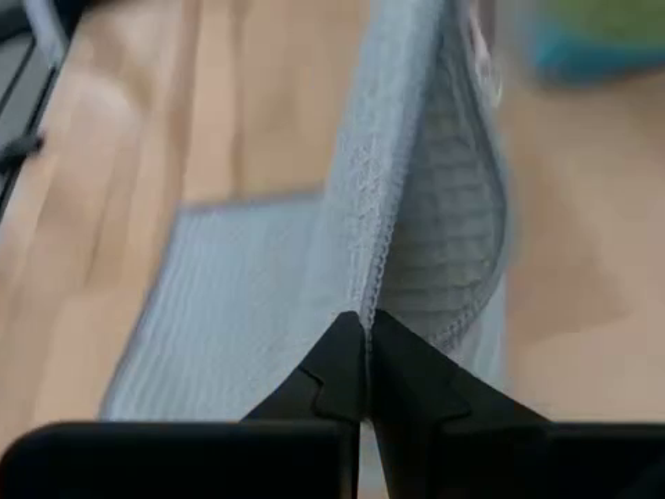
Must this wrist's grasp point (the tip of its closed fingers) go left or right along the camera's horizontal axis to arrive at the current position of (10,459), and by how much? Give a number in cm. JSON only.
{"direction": "left", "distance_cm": 3.2}

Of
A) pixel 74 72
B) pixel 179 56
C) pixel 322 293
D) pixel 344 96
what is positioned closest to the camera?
pixel 322 293

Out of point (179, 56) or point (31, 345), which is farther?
point (179, 56)

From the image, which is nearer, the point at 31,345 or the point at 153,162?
the point at 31,345

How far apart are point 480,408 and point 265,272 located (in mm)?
221

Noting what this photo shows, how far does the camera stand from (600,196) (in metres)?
0.24

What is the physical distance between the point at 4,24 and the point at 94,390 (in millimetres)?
599

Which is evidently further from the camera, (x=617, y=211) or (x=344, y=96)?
(x=344, y=96)

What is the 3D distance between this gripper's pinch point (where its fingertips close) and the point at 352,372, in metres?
0.04

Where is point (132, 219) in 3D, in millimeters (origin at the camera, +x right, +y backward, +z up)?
(-152, -333, 23)

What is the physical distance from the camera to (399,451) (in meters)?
0.08

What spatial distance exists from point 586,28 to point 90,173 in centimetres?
37.7

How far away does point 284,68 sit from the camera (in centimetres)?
38.4

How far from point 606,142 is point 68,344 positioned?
351mm

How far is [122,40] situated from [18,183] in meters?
0.21

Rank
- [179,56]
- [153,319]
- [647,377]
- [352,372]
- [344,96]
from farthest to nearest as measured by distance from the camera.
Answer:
[179,56], [344,96], [153,319], [647,377], [352,372]

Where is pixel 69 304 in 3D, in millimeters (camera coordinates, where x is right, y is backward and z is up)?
(-183, -304, -38)

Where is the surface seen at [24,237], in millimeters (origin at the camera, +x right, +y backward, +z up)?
(-255, -359, 10)

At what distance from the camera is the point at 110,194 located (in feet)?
1.17

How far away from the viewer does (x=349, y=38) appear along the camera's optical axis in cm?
38.1

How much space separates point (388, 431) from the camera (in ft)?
0.27

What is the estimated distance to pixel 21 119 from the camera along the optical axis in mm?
469

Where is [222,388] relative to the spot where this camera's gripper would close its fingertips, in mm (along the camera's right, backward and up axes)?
(-66, -130, -56)

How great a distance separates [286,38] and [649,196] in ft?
1.04

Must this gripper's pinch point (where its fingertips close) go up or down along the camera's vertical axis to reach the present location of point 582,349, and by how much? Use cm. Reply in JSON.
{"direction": "down", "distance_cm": 2.6}

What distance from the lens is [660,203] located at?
23.0 cm

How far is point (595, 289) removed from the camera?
21.6 cm
